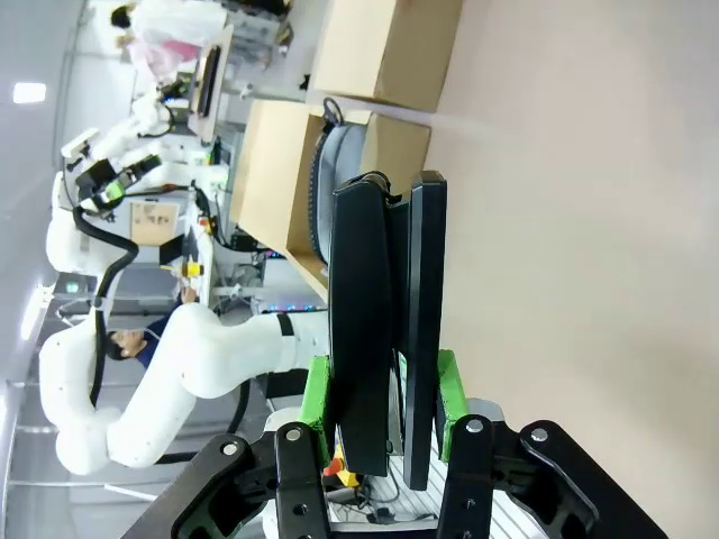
**At what distance from the camera does the spot at (300, 429) appear?**
Approx. 108mm

**At what distance from the camera does the spot at (144, 125) appear?**
Approx. 1900mm

**At what distance from the camera does the spot at (52, 92) appear?**
Approx. 3519mm

**At what distance from the camera does the spot at (418, 365) appear?**
Approx. 124mm

**At what distance from the camera does the spot at (257, 301) appear?**
Approx. 2391mm

**At what distance from the camera does the spot at (617, 261) appear?**
Approx. 277mm

**how far is it the spot at (617, 261) to the spot at (300, 429)**
Approx. 281mm

